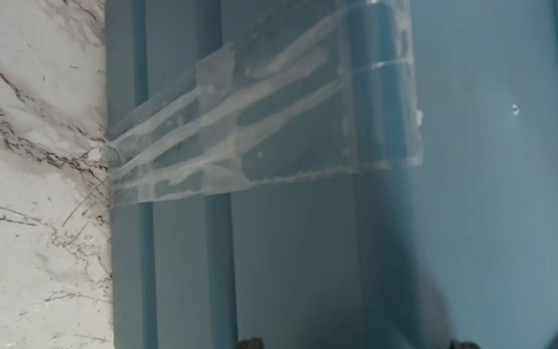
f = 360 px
Seen from the camera, which is farther off, the teal drawer box at (447, 102) or the spot at (394, 59)?
the teal drawer box at (447, 102)
Compared with the spot at (1, 194), is the spot at (347, 51) farther from the camera?
no
Of the two, the spot at (58, 302) and the spot at (425, 229), which one is farther back?
the spot at (58, 302)
please estimate depth for the spot at (337, 125)
approximately 0.083 m
How far away from the viewer does the spot at (457, 209) sit?
approximately 0.095 m
Length of the straight line joining the spot at (337, 125) and the teal drawer box at (447, 102)?
approximately 0.039 m
